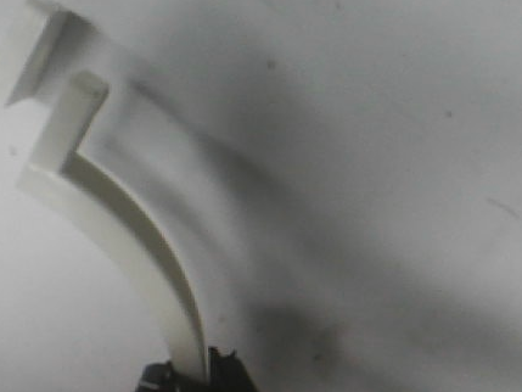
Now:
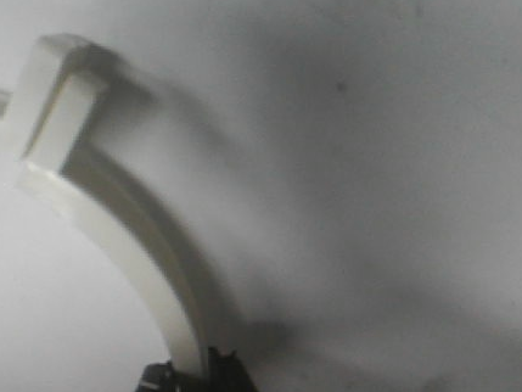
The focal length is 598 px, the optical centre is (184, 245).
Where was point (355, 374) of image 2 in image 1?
[266, 319]
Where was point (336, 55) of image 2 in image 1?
[269, 36]
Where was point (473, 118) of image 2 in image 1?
[377, 103]
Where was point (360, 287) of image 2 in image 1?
[276, 242]
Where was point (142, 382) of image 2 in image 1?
on the gripper
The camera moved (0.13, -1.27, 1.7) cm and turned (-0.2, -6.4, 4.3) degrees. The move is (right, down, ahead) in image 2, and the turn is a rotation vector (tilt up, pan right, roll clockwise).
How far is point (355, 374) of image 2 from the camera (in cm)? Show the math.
In image 1: (266, 319)
Lens distortion: small
With the camera's turn undone = (266, 319) rotated by (0.2, 6.4, -4.3) degrees = (341, 309)
Shift in y = 309 - 374 = -65 px
Pixels from centre = 309 - 245 = 64 px
Depth = (focal length · move down - pixels from centre · move ahead) / shift = (598 · (-1.27) - 64 · 1.7) / (-65) = (-759.46 - 108.8) / (-65) = -868.26 / (-65) = 13.4 cm
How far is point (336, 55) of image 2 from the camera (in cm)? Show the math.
In image 1: (269, 36)
Lens distortion: small
With the camera's turn undone = (269, 36) rotated by (0.2, 6.4, -4.3) degrees = (322, 21)
Shift in y = 21 - 55 = -34 px
Pixels from centre = 21 - 245 = -224 px
Depth = (focal length · move down - pixels from centre · move ahead) / shift = (598 · (-1.27) - (-224) · 1.7) / (-34) = (-759.46 - (-380.8)) / (-34) = -378.66 / (-34) = 11.1 cm
